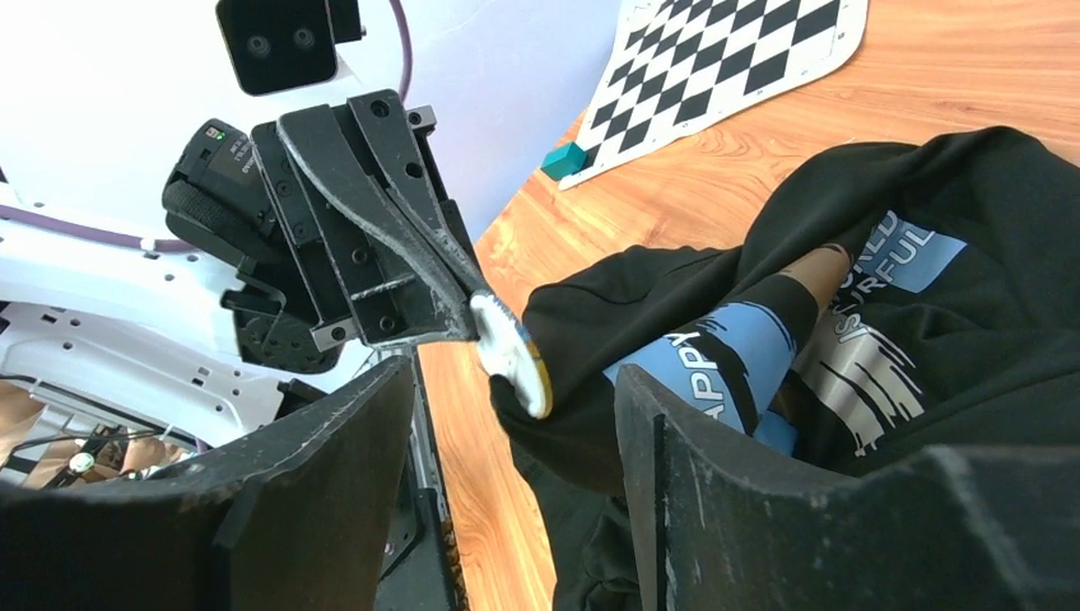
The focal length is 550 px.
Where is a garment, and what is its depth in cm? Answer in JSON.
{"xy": [935, 362], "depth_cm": 21.5}
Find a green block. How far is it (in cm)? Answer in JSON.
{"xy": [564, 162], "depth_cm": 63.5}
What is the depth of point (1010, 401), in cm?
18.5
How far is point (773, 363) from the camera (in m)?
0.20
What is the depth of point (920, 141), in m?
0.31
